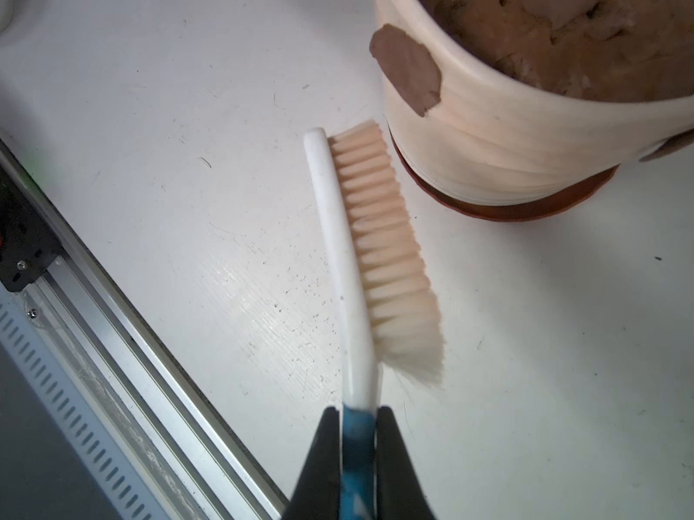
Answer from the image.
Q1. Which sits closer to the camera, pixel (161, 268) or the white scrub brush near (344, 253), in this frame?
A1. the white scrub brush near (344, 253)

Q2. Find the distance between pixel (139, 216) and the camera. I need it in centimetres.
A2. 32.7 centimetres

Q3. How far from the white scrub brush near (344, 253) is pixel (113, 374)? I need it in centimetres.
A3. 36.0 centimetres

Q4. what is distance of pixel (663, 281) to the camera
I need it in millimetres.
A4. 245 millimetres

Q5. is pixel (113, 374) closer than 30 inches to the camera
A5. yes

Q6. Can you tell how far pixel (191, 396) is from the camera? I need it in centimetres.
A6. 30.9 centimetres

